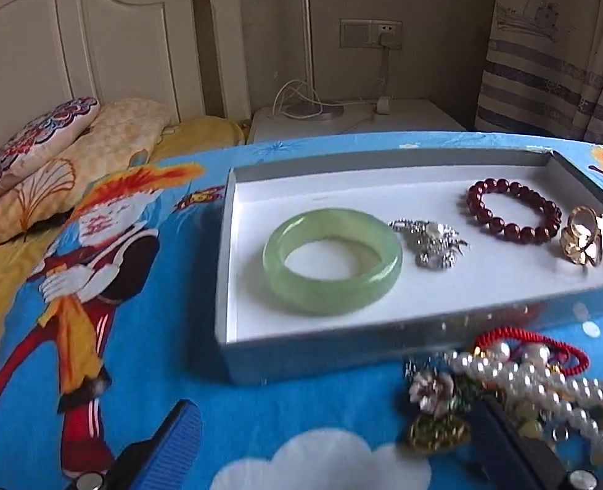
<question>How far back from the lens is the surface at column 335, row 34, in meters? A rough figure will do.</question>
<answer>0.95 meters</answer>
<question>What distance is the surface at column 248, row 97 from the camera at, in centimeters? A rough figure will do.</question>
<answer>101 centimeters</answer>
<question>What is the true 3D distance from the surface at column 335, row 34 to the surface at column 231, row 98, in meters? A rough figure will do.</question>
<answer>0.34 meters</answer>
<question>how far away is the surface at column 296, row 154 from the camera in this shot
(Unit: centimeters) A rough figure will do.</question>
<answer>37 centimeters</answer>
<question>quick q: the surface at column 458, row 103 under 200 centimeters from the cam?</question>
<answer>yes</answer>
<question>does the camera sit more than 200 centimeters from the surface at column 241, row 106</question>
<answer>no</answer>
